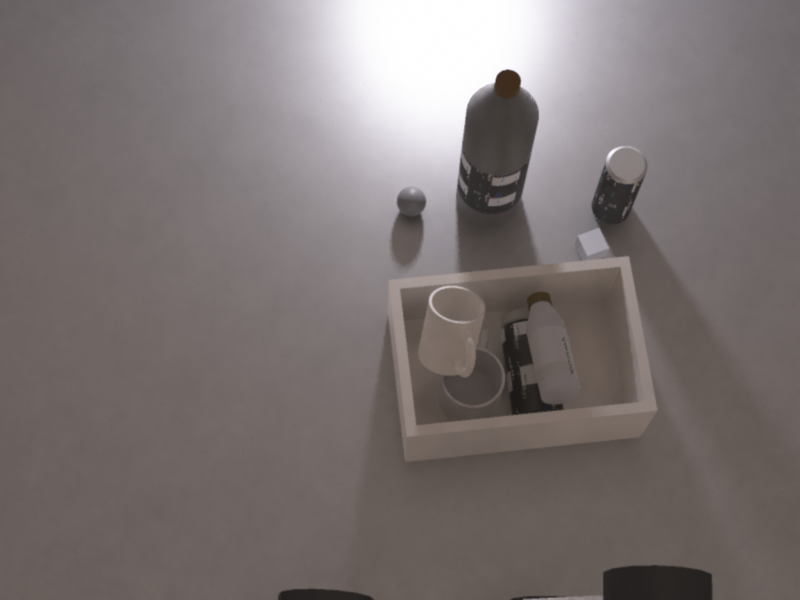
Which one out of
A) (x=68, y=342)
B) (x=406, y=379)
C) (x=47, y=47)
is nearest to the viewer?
(x=406, y=379)

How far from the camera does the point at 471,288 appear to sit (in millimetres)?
1696

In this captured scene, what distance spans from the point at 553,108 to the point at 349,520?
642mm

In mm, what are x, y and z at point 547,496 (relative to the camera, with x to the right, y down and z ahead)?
(184, 245, 1701)

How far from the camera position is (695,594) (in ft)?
4.00

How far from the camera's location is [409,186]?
1852mm

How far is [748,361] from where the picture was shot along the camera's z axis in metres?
1.77

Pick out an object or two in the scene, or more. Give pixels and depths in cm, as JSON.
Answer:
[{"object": "mug", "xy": [474, 387], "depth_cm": 174.4}, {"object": "bottle", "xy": [496, 150], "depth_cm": 162.6}]

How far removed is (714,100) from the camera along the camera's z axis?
190.5cm

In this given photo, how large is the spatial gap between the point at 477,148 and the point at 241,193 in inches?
14.59

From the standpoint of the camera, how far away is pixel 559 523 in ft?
5.54

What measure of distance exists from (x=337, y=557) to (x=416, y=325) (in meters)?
0.32

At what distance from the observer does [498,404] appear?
1.72 meters

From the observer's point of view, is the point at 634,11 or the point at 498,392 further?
the point at 634,11

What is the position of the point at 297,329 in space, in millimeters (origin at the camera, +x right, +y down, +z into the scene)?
(-134, 38, 1776)

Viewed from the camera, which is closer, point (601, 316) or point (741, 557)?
point (741, 557)

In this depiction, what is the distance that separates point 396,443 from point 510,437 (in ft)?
0.51

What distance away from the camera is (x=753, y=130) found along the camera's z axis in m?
1.89
